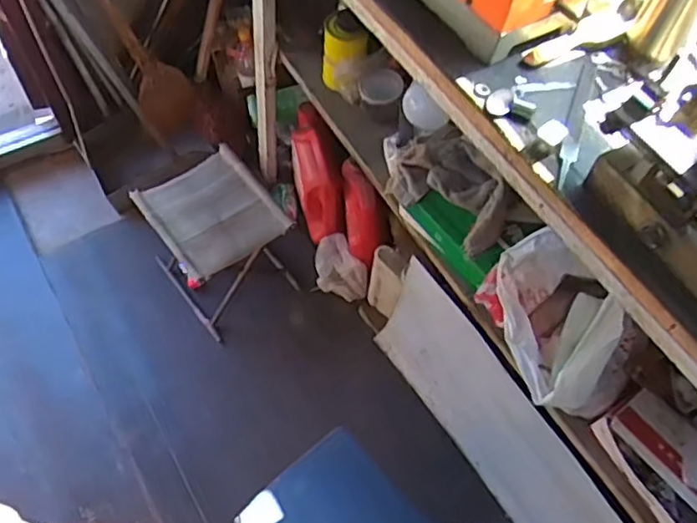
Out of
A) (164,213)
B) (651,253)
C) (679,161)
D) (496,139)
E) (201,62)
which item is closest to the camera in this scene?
(679,161)

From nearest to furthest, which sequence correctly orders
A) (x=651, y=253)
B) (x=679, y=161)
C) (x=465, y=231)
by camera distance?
(x=679, y=161)
(x=651, y=253)
(x=465, y=231)

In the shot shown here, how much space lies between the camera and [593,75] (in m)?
0.700

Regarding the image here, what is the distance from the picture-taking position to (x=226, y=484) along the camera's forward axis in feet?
4.134

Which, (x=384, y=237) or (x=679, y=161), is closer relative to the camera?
(x=679, y=161)

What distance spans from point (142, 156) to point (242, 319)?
0.445 m

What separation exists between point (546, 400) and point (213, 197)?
72.5 cm

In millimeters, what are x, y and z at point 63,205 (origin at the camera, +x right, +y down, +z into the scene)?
(-650, -129, 1444)

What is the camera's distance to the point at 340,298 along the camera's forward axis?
1403 millimetres

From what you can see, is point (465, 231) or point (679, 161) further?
point (465, 231)

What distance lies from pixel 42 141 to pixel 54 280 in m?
0.335

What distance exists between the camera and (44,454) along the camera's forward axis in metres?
1.238

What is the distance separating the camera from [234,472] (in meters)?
1.272

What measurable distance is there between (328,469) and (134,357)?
0.647 m

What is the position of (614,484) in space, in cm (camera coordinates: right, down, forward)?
(37.6, 31.6, 89.2)

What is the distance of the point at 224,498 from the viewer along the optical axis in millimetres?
1248

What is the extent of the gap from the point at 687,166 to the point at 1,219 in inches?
55.14

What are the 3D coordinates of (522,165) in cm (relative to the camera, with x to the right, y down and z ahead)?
(19.3, -10.7, 70.1)

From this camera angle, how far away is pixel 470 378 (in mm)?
1120

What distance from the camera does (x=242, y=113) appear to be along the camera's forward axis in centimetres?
144.9

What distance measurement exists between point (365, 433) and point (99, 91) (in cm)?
95.0

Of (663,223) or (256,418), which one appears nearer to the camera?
(663,223)

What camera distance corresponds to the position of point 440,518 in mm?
1209
